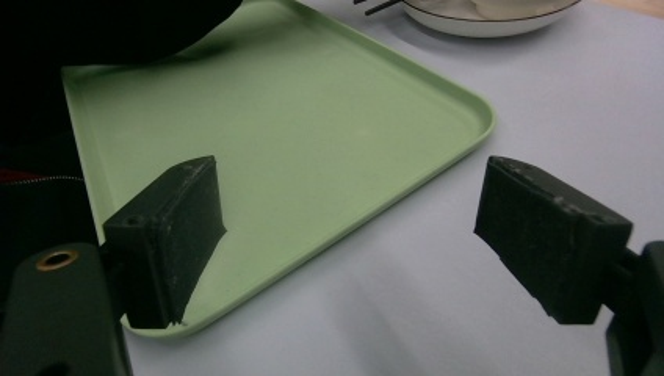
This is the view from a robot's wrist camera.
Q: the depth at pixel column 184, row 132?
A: About 27.9 centimetres.
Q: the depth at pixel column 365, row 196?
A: About 21.1 centimetres.
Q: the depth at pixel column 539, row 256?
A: About 7.9 centimetres.
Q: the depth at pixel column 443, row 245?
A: About 18.5 centimetres.
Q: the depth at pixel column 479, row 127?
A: About 24.0 centimetres.
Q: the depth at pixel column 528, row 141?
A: About 22.8 centimetres.
